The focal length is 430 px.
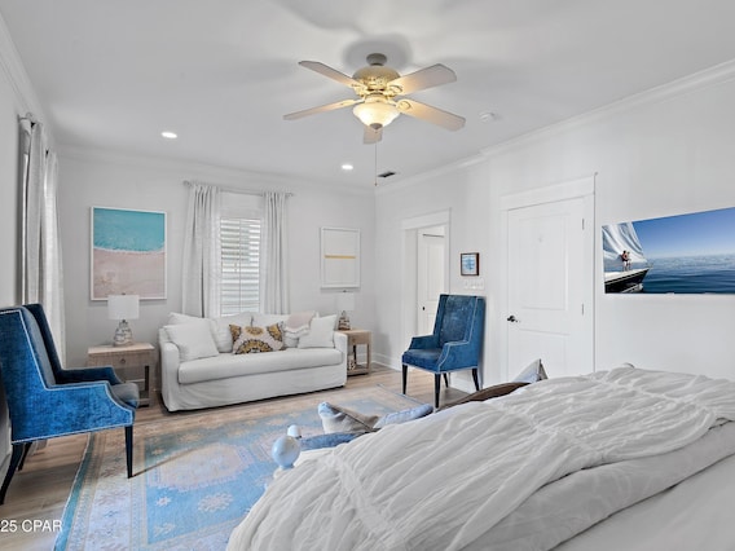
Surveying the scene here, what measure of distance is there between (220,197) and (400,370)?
10.9 ft

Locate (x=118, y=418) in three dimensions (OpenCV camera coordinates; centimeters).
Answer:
(-159, 92, 281)

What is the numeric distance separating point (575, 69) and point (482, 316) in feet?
8.55

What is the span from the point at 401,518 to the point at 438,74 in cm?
222

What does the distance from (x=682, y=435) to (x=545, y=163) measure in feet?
10.4

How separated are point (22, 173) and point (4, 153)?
45 cm

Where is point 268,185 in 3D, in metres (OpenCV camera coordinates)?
(-1.32, -1.20, 5.78)

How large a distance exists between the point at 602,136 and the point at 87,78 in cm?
392

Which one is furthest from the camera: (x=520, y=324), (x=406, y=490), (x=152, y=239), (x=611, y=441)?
(x=152, y=239)

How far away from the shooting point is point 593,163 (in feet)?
11.6

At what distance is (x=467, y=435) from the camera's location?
1188 millimetres

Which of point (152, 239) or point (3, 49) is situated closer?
point (3, 49)

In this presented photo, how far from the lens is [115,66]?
2.90 m

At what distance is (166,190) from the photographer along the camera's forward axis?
518 cm

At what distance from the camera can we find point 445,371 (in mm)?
4315

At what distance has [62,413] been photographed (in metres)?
2.71

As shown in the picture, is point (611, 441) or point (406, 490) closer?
point (406, 490)

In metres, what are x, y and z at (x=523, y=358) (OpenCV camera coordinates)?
(1.54, 0.82, 4.15)

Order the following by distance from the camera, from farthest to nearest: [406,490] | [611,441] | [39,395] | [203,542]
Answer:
[39,395], [203,542], [611,441], [406,490]

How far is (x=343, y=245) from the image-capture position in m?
6.37

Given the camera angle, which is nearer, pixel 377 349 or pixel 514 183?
pixel 514 183

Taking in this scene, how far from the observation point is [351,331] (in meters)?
5.80

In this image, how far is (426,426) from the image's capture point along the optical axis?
1.21 m
